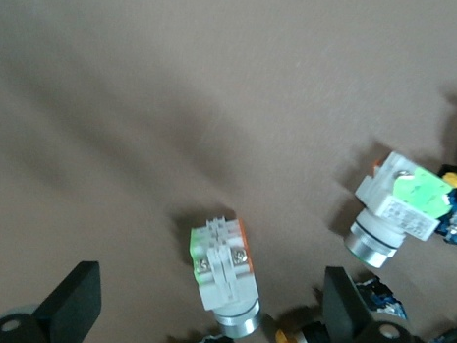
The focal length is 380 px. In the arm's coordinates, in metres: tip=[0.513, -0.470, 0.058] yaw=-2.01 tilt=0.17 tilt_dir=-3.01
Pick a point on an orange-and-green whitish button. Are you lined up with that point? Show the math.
Orange-and-green whitish button: at (223, 272)
Spot straight below the gripper: (211, 250)
Error right in the image ≈ 0.005 m
Error up in the image ≈ -0.011 m
Image right, in the arm's axes = (cos(yaw), sin(yaw)) = (cos(-2.01), sin(-2.01)) = (-0.425, -0.905)
Image up, in the arm's axes = (-sin(yaw), cos(yaw)) = (0.905, -0.425)
Move = error right × image right + error up × image up = 0.005 × (-0.425, -0.905) + (-0.011) × (0.905, -0.425) = (-0.012, 0.000) m
Goal = tip + move = (0.513, -0.470) + (-0.012, 0.000) = (0.501, -0.470) m
Length of the move = √((-0.012)² + 0.000²) = 0.012 m
Lined up (within 0.02 m)? 0.012 < 0.02, so yes
